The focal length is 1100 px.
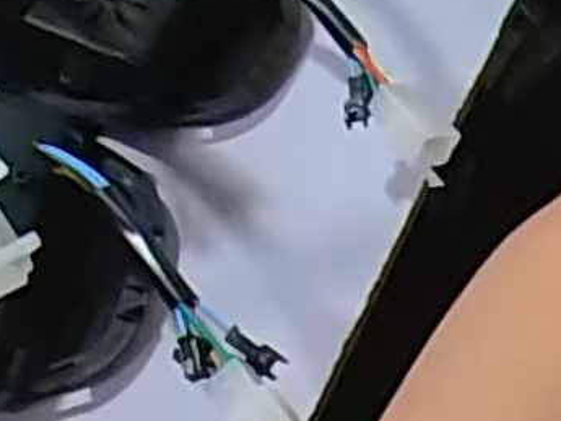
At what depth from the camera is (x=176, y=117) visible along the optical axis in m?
0.410

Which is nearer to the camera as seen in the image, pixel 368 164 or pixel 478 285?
pixel 478 285

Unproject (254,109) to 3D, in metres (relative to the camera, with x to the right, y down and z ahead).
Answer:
(-0.010, -0.038, 0.419)

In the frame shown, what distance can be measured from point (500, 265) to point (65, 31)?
182 mm

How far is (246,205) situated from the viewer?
397mm

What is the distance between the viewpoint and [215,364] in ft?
1.007

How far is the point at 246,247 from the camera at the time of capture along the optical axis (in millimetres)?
386

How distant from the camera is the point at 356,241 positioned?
0.390 meters

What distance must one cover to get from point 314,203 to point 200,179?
0.043m

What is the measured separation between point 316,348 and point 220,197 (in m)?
0.071

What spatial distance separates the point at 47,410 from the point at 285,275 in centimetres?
9.1

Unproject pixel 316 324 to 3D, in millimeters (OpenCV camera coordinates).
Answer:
(12, 37, 366)

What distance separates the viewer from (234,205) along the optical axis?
397mm

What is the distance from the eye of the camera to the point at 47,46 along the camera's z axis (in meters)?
0.408

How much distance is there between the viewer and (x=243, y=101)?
42.0 centimetres

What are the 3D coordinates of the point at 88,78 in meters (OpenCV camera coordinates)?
(-0.072, -0.049, 0.410)

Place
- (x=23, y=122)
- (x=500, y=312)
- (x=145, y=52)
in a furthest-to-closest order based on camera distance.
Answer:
1. (x=145, y=52)
2. (x=23, y=122)
3. (x=500, y=312)

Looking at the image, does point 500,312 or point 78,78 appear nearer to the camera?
point 500,312

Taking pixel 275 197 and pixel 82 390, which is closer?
pixel 82 390

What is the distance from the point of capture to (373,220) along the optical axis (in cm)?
39.4

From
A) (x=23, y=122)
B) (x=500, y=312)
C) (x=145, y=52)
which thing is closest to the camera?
(x=500, y=312)

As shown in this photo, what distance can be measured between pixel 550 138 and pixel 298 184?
0.641 m

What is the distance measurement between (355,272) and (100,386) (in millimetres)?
96
